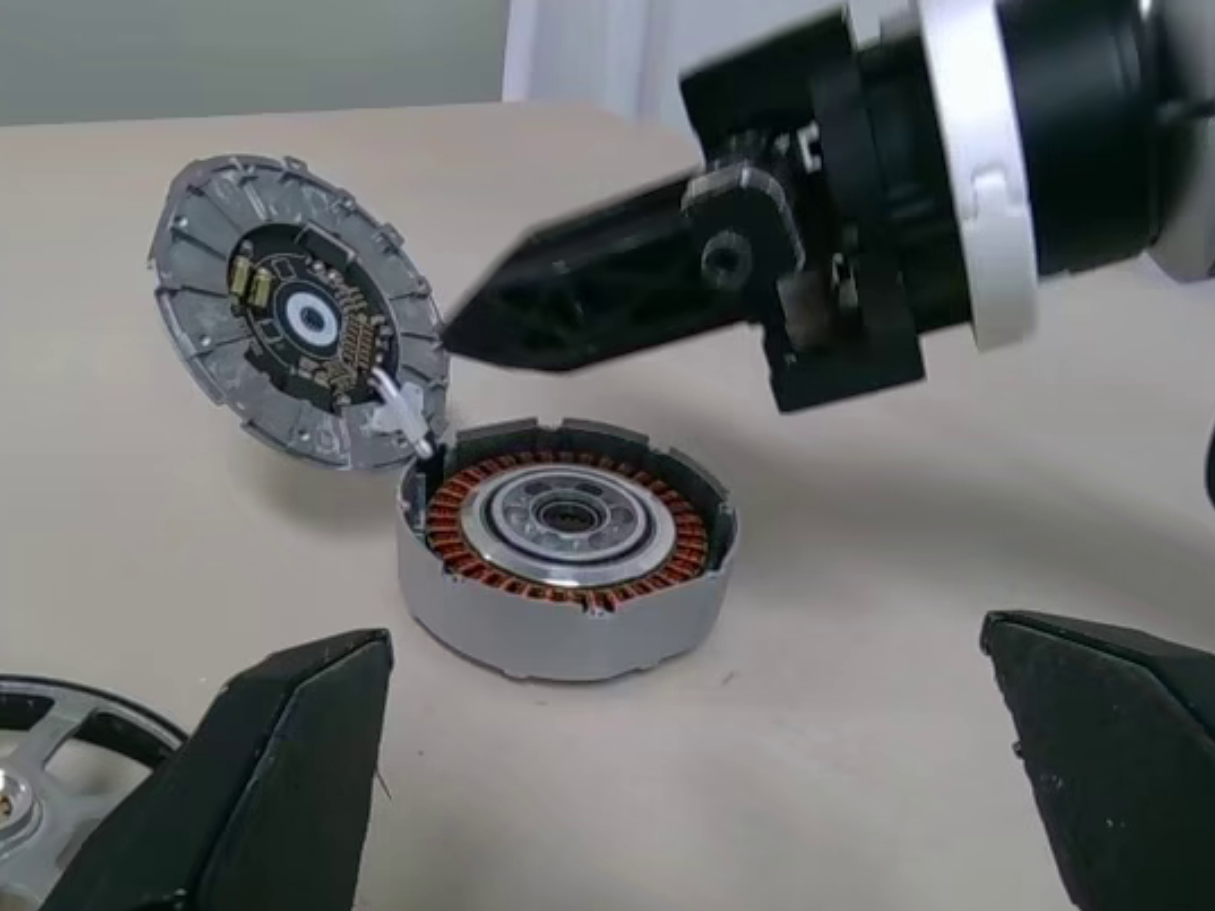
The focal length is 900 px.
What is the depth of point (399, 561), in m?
0.225
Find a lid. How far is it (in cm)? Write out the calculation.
Location: (299, 315)
Edges: (210, 158), (390, 467)
Size in the image = √((390 - 210)² + (467 - 158)²) = 358 px
Actual size ≈ 8.3 cm
Distance = focal length × actual size / size in the image = 900 × 8.3 / 358 = 20.9 cm
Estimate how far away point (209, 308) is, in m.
0.205
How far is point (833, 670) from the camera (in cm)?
23.8
